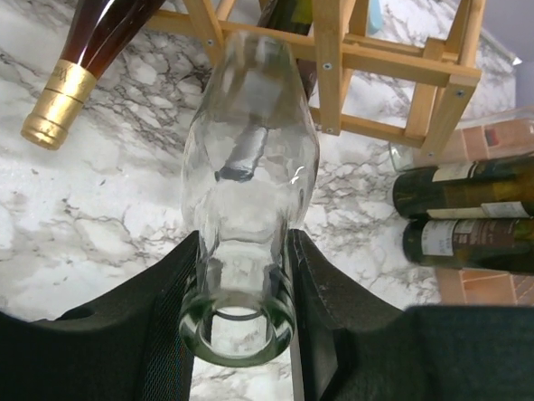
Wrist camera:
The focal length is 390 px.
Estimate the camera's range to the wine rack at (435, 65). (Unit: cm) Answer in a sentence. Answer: The camera sees the wine rack at (435, 65) at a depth of 29.5 cm.
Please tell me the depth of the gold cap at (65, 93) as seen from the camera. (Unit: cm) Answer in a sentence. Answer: The estimated depth of the gold cap at (65, 93) from the camera is 28.1 cm.
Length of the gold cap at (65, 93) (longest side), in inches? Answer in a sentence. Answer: End to end, the gold cap at (65, 93) spans about 2.6 in.
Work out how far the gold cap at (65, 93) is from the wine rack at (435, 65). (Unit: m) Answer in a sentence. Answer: Measured point to point, the gold cap at (65, 93) and the wine rack at (435, 65) are 0.275 m apart.
